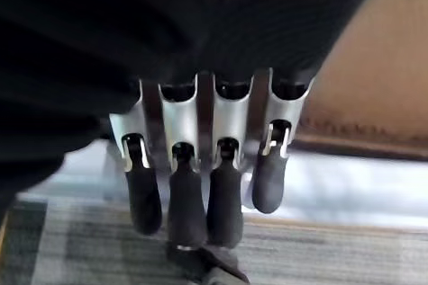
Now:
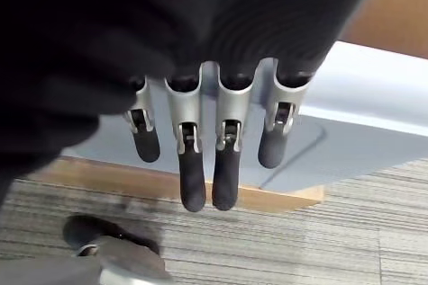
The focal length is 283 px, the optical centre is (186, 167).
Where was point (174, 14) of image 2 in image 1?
on the gripper
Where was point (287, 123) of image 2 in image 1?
on the gripper
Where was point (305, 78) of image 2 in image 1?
on the gripper
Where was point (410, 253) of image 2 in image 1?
out of view
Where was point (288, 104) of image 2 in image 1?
on the gripper
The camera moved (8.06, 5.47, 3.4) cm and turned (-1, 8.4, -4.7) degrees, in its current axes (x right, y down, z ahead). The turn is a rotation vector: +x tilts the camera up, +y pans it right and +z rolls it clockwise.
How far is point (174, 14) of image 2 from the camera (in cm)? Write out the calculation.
Match in image 1: it moves with the camera, so can't triangulate
Depth by eye ≈ 6.0 cm
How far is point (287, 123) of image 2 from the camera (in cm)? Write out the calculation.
Match in image 1: it moves with the camera, so can't triangulate
Depth by eye ≈ 11.4 cm
